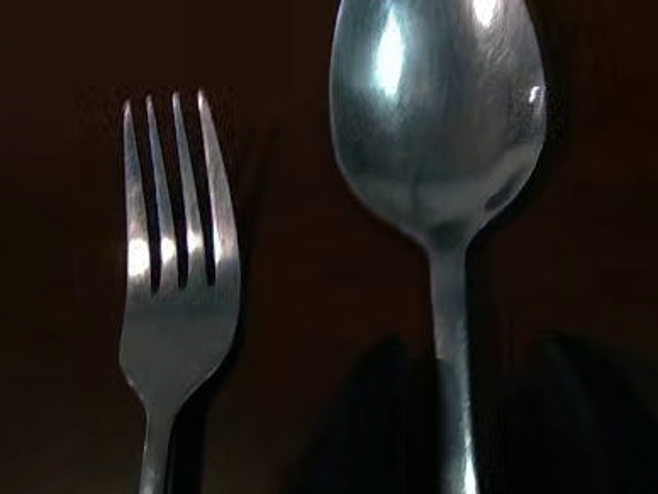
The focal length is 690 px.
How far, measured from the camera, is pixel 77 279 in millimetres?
137

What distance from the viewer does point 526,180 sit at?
0.112 m

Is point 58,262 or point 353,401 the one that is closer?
point 353,401

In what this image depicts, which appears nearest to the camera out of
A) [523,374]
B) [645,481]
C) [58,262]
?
[645,481]

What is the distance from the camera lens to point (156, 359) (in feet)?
0.392

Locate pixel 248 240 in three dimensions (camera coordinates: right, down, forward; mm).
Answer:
(-14, -1, 125)

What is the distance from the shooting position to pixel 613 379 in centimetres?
9.1

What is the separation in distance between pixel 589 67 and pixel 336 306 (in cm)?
6.5

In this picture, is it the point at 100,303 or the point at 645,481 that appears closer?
the point at 645,481

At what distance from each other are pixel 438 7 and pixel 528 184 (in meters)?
0.034

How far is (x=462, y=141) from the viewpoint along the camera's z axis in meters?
0.115

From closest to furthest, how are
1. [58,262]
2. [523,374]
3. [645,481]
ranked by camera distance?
1. [645,481]
2. [523,374]
3. [58,262]

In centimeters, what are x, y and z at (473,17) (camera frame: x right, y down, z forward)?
(2.5, -3.9, 11.8)

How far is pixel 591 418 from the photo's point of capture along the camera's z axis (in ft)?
0.263

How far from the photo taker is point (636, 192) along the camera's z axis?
11.5 centimetres

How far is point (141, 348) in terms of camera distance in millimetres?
122

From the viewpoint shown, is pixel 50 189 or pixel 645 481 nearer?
pixel 645 481

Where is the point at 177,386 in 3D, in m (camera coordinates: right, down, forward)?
(-0.024, 0.022, 0.114)

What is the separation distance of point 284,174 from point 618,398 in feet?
0.246

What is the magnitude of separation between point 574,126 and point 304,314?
5.6 cm

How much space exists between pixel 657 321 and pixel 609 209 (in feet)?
0.065

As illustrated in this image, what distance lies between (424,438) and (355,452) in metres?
0.023

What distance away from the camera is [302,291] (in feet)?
0.389
